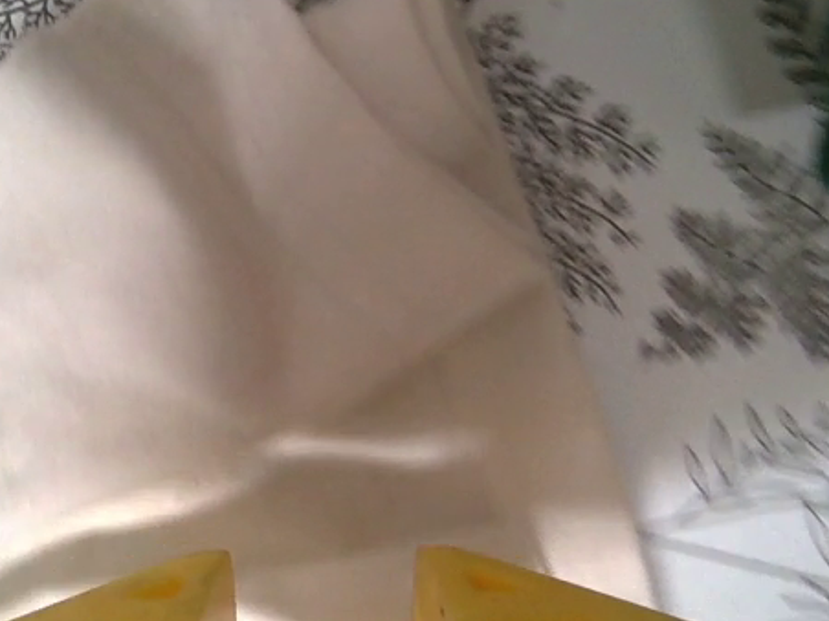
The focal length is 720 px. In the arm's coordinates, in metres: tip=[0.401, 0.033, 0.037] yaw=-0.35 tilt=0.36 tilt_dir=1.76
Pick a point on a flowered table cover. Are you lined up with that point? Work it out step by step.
Flowered table cover: pixel (646, 6)
Where the gripper would land: (348, 513)
Gap right in the image ≈ 0.042 m
Gap up in the image ≈ 0.075 m
Image right, in the arm's axes = (cos(yaw), sin(yaw)) = (cos(-0.35), sin(-0.35)) = (0.939, -0.343)
Image up, in the arm's axes = (-sin(yaw), cos(yaw)) = (0.343, 0.939)
Move = gap right × image right + gap up × image up = 0.042 × (0.939, -0.343) + 0.075 × (0.343, 0.939) = (0.065, 0.056) m
Goal = tip + move = (0.401, 0.033) + (0.065, 0.056) = (0.466, 0.089) m
Length of the move = √(0.065² + 0.056²) = 0.086 m
Lined up (within 0.02 m)? 0.086 ≥ 0.02, so no
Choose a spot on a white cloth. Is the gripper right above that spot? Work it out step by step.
White cloth: pixel (189, 292)
Where the gripper would land: (348, 513)
Gap right in the image ≈ -0.025 m
Gap up in the image ≈ 0.036 m
Image right, in the arm's axes = (cos(yaw), sin(yaw)) = (cos(-0.35), sin(-0.35)) = (0.939, -0.343)
Image up, in the arm's axes = (-sin(yaw), cos(yaw)) = (0.343, 0.939)
Move = gap right × image right + gap up × image up = -0.025 × (0.939, -0.343) + 0.036 × (0.343, 0.939) = (-0.011, 0.042) m
Goal = tip + move = (0.401, 0.033) + (-0.011, 0.042) = (0.390, 0.075) m
Length of the move = √((-0.011)² + 0.042²) = 0.043 m
Lined up (within 0.02 m)? 0.043 ≥ 0.02, so no
